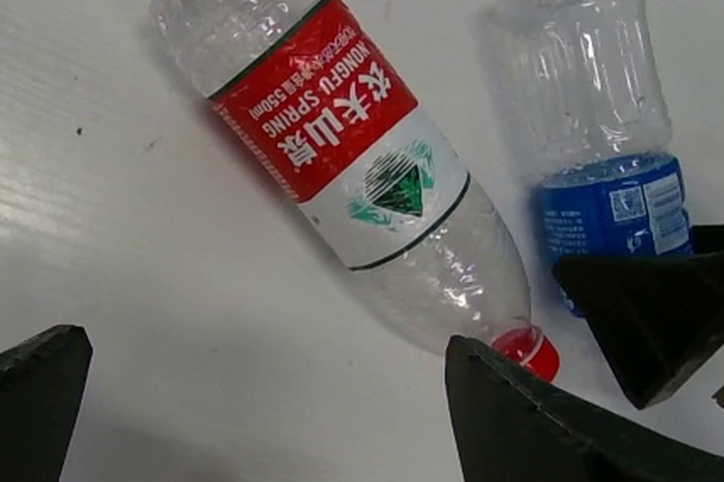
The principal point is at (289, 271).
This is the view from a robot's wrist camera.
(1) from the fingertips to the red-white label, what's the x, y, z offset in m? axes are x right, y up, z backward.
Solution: (0.013, 0.073, -0.077)
